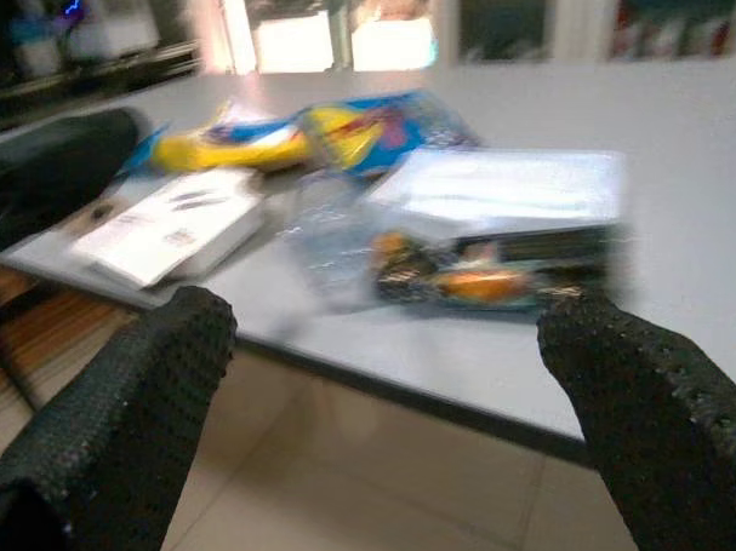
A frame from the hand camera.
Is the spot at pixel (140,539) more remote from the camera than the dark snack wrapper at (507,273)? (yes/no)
No
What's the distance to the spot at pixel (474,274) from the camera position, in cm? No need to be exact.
About 24 cm
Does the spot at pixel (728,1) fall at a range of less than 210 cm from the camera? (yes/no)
Yes
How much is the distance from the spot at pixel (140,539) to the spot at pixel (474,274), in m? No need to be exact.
About 0.19 m
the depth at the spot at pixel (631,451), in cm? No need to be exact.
About 8 cm
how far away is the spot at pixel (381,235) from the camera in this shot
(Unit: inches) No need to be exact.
About 11 in
